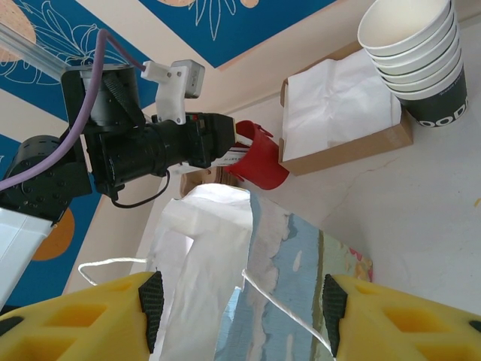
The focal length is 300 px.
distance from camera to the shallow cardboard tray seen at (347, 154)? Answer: Around 0.479 m
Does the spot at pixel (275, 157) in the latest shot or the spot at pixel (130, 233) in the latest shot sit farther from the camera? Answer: The spot at pixel (130, 233) in the latest shot
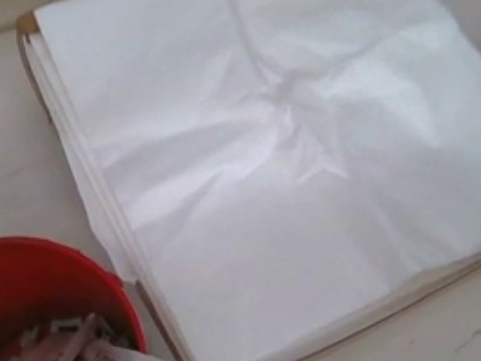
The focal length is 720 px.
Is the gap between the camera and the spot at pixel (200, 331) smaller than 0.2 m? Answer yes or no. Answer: No
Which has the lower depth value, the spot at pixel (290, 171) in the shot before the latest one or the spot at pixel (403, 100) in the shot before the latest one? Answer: The spot at pixel (403, 100) in the shot before the latest one
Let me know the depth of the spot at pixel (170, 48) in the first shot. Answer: Around 0.681 m
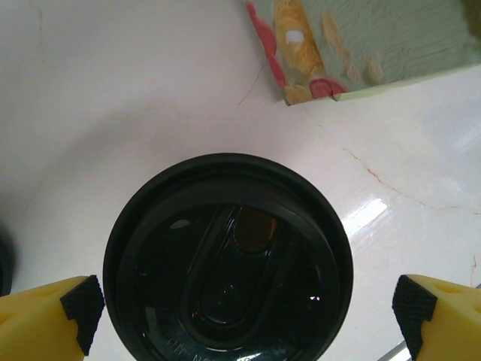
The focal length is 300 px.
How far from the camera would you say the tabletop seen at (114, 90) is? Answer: Around 0.205 m
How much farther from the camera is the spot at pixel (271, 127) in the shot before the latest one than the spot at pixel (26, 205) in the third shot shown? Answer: 0.131 m
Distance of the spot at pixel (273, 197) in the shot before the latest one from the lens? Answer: Around 0.325 m
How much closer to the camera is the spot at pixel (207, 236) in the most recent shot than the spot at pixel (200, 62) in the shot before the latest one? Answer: 0.246 m
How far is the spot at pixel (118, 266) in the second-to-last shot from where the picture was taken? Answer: Around 0.313 m
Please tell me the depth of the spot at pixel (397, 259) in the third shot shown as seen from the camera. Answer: Around 0.219 m
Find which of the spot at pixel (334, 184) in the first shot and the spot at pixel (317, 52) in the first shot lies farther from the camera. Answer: The spot at pixel (317, 52) in the first shot
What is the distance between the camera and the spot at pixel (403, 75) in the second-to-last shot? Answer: Around 0.355 m
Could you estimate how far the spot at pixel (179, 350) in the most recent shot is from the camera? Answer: Around 0.105 m
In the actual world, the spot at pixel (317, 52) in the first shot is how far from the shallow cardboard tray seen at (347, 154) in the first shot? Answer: Around 0.254 m
